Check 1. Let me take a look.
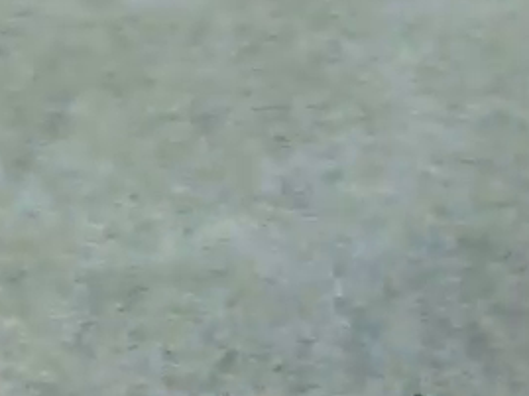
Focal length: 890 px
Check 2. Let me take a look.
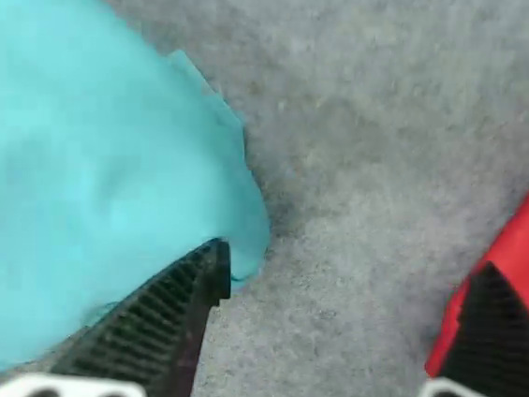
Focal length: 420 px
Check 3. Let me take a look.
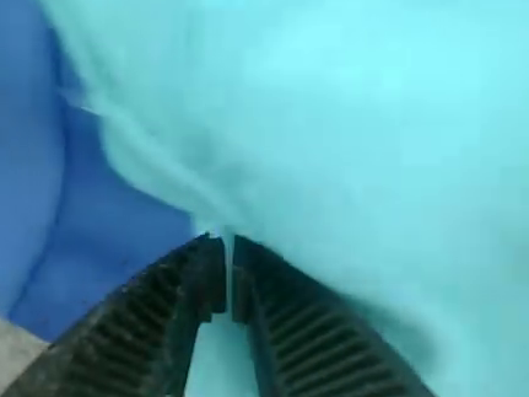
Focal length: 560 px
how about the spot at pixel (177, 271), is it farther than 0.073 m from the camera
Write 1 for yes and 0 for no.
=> 1
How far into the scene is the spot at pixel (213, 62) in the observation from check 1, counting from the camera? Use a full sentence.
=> The spot at pixel (213, 62) in the observation from check 1 sits 0.38 m from the camera.
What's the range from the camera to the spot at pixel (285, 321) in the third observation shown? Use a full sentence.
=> The camera is separated from the spot at pixel (285, 321) in the third observation shown by 0.10 m.
